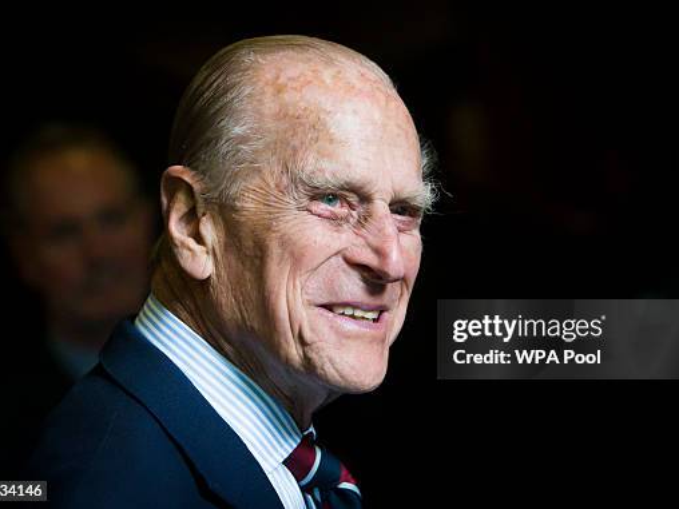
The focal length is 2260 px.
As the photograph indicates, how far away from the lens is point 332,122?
3256 mm

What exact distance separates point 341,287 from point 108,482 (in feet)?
1.59

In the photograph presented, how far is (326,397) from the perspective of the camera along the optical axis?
366 centimetres

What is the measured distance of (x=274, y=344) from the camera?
10.9 feet

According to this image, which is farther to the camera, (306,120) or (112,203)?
(112,203)

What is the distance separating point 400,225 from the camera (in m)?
3.51

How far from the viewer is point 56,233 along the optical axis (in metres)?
5.21

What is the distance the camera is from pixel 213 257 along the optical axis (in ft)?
11.1

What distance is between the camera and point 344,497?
3.80 metres

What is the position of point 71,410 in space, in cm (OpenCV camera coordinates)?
(-39, 23, 330)

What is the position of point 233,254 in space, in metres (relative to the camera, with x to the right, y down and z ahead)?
(-0.16, 0.00, 3.35)

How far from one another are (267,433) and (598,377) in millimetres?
1819

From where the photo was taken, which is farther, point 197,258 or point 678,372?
point 678,372

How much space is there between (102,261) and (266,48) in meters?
1.92

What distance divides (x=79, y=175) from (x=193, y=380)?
1958 mm

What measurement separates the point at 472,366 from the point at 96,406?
182 centimetres

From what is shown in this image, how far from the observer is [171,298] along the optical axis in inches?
138

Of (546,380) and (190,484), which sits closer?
(190,484)

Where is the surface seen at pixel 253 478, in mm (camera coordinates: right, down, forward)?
(-125, 325, 3275)

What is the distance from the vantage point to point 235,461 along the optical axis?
3.27m

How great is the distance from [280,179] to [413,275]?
0.37m
